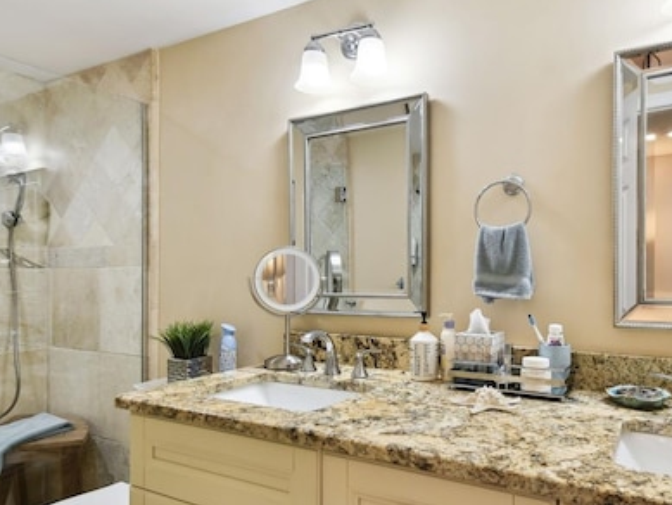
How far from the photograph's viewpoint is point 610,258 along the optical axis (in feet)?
3.98

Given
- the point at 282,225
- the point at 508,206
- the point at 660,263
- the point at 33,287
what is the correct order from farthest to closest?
the point at 33,287
the point at 282,225
the point at 508,206
the point at 660,263

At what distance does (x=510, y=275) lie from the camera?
132cm

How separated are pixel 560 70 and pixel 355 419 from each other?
41.9 inches

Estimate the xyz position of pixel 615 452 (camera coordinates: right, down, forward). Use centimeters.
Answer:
(51, 37, 84)

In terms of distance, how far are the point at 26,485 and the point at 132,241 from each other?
3.35 feet

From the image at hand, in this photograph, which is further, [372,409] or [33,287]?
[33,287]

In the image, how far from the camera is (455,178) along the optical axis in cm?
151

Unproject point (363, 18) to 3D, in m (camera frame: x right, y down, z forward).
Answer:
(0.11, -0.80, 1.75)

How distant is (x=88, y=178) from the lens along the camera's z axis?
7.86 ft

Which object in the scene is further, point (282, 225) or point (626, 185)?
point (282, 225)

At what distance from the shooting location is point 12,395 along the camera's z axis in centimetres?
226

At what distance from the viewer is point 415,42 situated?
5.28 feet

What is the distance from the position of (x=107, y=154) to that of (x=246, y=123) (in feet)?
2.46

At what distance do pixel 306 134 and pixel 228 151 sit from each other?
1.31ft

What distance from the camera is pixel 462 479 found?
81 centimetres

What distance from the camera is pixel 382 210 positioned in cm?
165

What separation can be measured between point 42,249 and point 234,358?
1.01 meters

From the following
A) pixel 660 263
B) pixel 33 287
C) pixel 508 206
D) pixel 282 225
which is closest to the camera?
pixel 660 263

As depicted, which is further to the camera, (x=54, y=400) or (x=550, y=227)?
(x=54, y=400)

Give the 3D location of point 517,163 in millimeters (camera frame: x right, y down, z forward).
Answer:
(524, -255, 1380)

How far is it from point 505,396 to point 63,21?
2.19m

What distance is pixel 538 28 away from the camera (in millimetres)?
1356
